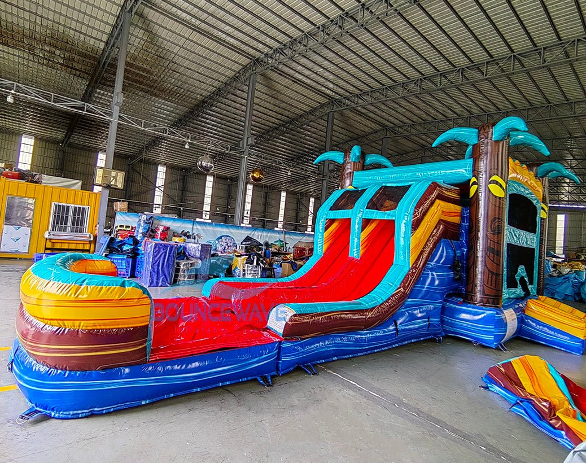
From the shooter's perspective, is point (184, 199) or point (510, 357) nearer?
point (510, 357)

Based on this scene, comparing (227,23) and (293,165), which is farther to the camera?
(293,165)

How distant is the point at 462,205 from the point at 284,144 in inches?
500

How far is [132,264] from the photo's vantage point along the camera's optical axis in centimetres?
754

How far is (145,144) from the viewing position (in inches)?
710

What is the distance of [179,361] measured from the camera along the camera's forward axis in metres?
2.25

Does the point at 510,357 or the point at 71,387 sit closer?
the point at 71,387

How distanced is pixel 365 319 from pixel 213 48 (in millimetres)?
9333

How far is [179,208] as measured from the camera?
2171cm

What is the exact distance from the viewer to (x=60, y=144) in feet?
58.7

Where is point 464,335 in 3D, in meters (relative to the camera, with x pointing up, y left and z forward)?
(-1.36, -2.25, 4.25)

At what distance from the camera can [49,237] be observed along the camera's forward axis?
10048mm

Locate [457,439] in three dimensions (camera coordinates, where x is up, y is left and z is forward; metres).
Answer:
(-1.32, -1.05, 2.08)

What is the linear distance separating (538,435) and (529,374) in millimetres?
669

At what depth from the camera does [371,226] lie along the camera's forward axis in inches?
193

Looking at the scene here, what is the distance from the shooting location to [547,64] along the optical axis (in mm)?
7841

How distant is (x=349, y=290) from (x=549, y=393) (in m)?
2.12

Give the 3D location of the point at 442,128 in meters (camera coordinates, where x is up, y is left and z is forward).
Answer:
(4.17, -6.04, 12.88)

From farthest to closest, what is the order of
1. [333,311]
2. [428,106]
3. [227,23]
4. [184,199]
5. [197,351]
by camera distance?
[184,199] > [428,106] > [227,23] > [333,311] > [197,351]

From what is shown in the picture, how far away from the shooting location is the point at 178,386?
2266 mm

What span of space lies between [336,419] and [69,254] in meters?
2.54

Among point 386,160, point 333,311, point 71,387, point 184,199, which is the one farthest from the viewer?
point 184,199

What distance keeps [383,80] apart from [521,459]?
35.5ft
